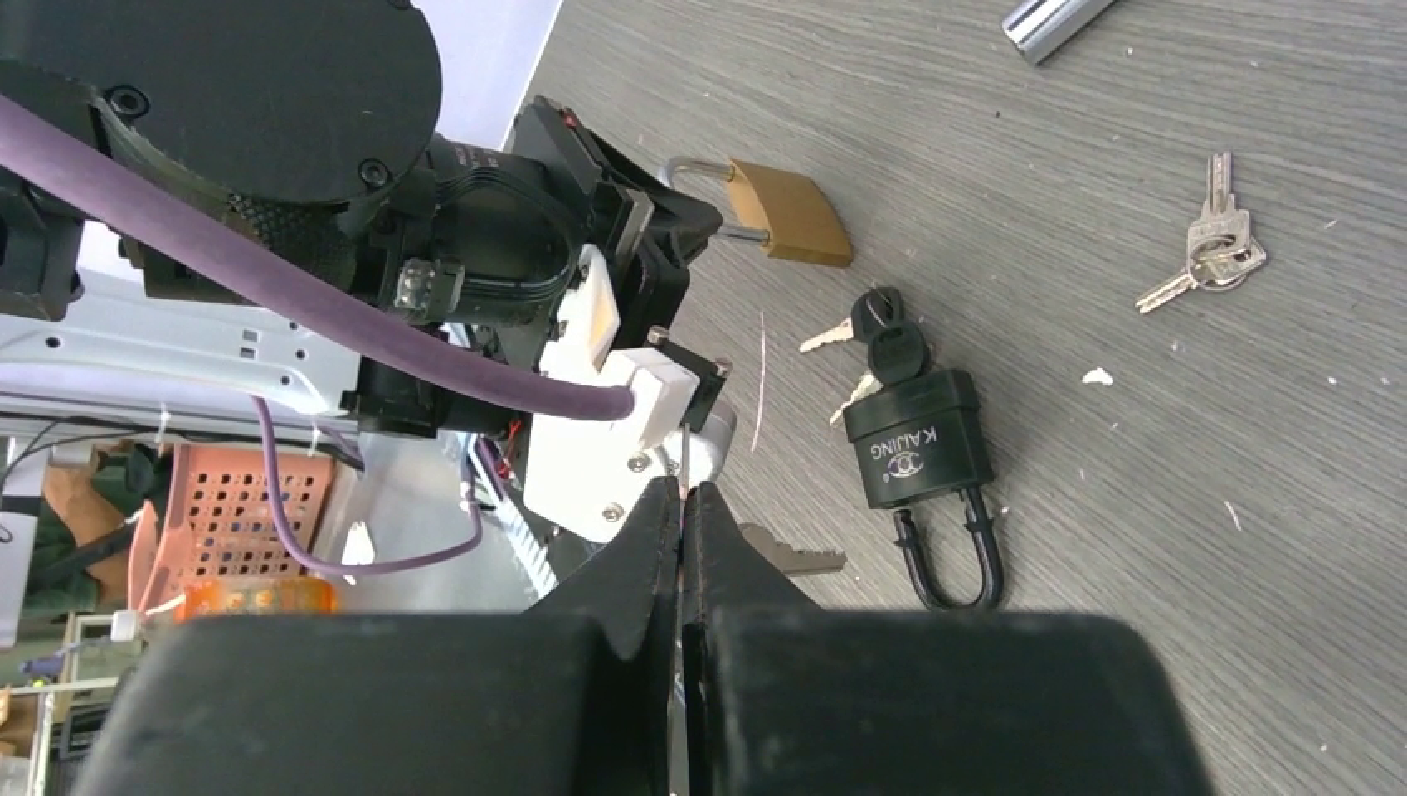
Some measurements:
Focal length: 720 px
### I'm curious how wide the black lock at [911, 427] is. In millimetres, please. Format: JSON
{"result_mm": 53}

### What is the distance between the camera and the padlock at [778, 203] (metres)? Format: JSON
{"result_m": 0.353}

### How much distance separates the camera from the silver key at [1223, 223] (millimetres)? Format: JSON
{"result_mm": 245}

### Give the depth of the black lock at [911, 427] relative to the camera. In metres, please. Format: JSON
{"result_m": 0.298}

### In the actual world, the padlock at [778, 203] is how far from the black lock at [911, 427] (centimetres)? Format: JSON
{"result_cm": 13.1}

